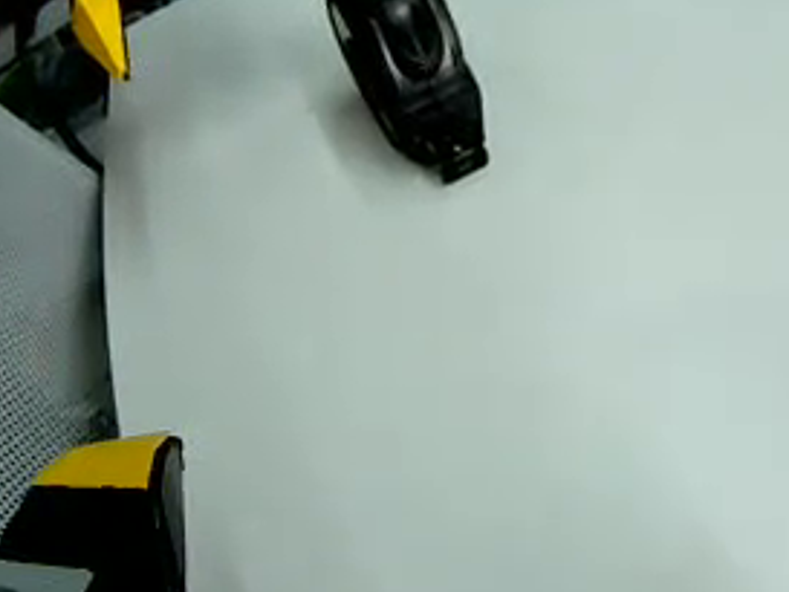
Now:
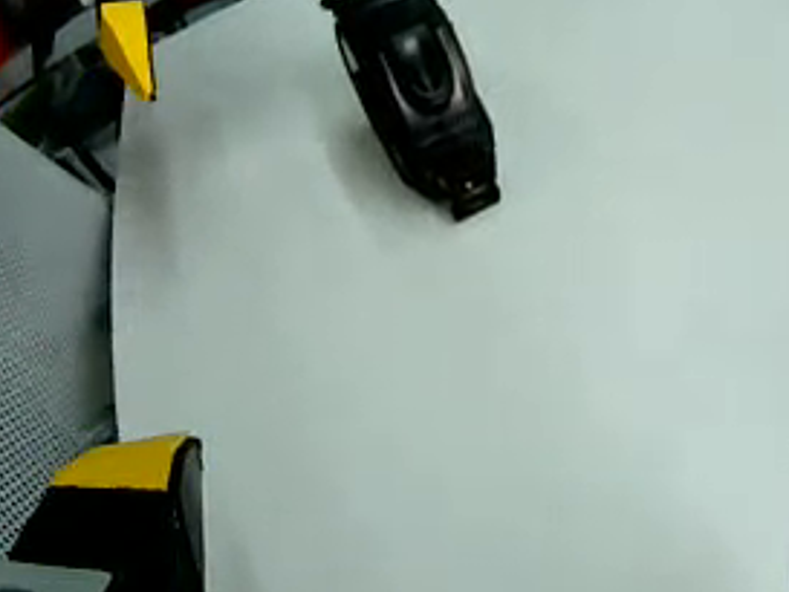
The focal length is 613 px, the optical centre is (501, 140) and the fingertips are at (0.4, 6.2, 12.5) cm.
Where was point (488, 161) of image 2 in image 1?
[476, 127]
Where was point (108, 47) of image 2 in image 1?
[82, 29]
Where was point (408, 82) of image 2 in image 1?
[400, 47]
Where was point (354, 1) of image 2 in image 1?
out of view
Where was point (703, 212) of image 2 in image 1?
[687, 180]
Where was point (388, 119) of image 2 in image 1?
[378, 85]
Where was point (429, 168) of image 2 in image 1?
[417, 133]
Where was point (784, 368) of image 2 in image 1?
[770, 345]
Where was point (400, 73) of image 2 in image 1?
[392, 38]
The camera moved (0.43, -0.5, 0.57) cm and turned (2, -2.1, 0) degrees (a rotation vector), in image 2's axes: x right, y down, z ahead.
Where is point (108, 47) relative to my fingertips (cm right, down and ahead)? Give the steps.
Match in image 1: (82, 29)
Lens distortion: too large to triangulate
Depth by eye ≈ 25.1 cm
Right of the camera ≈ -19.1 cm
Down from the camera ≈ -4.5 cm
Offset = (right, down, depth) − fingertips = (-19.1, -4.5, 25.1) − (0.4, 6.2, 12.5) = (-19.5, -10.7, 12.6) cm
Between the fingers? no
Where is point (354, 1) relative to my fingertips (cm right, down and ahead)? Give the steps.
Match in image 1: out of view, so can't triangulate
Depth by eye ≈ 27.4 cm
Right of the camera ≈ -6.9 cm
Down from the camera ≈ -6.5 cm
Offset = (right, down, depth) − fingertips = (-6.9, -6.5, 27.4) − (0.4, 6.2, 12.5) = (-7.3, -12.7, 14.9) cm
Between the fingers? no
